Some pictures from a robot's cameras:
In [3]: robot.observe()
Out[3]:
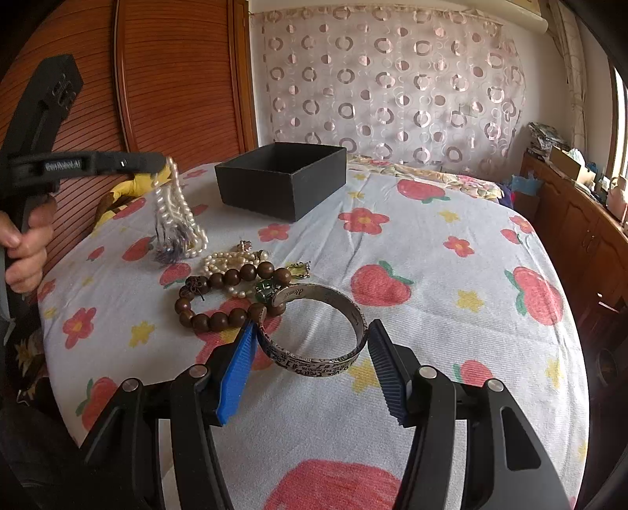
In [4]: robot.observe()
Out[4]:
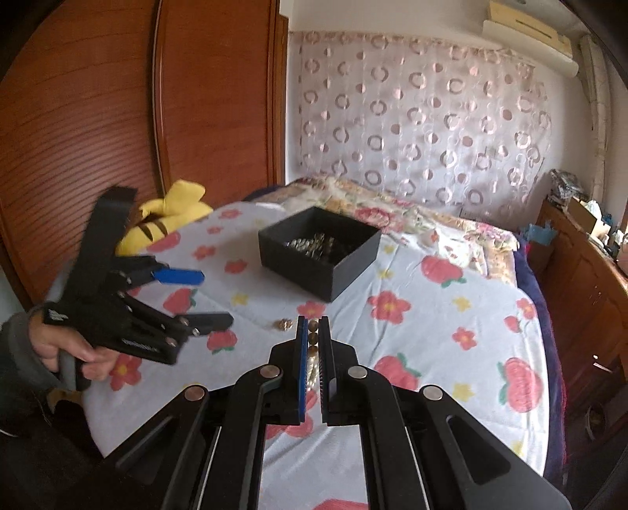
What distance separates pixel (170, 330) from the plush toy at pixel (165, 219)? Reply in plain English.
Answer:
Close to 26.7in.
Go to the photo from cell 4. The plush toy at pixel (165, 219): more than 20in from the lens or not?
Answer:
yes
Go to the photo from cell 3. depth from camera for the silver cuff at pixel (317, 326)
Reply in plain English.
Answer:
Close to 6.2in.
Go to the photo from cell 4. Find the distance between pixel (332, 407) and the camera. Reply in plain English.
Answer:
Maybe 2.7in.
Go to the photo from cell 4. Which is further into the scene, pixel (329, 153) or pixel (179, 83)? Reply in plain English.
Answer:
pixel (329, 153)
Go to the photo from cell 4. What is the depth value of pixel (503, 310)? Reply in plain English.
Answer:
Close to 10.9in.
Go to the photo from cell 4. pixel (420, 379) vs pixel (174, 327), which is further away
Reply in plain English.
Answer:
That's pixel (420, 379).
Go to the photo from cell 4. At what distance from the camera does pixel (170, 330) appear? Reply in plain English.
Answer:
The depth is 5.8in.
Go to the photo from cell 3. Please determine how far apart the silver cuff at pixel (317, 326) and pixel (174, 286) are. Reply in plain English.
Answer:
roughly 5.2in
